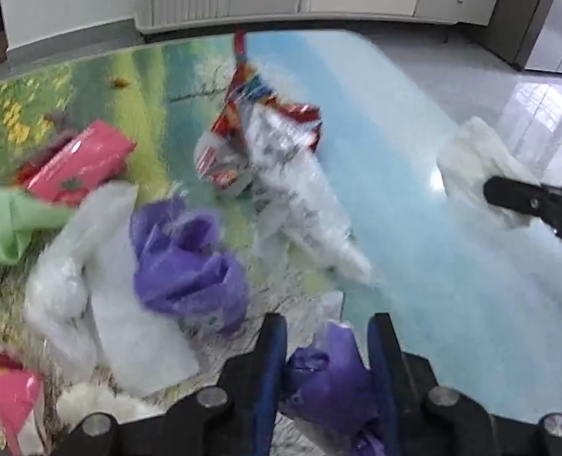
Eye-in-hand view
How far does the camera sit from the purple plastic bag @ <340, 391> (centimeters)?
10.1 cm.
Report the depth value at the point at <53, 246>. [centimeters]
17.5 cm.
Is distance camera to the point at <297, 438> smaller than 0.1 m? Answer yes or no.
No.
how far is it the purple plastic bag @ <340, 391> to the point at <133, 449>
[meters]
0.059 m.
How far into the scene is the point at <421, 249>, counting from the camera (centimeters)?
23.5 cm.
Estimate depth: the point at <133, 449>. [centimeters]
6.8 cm.
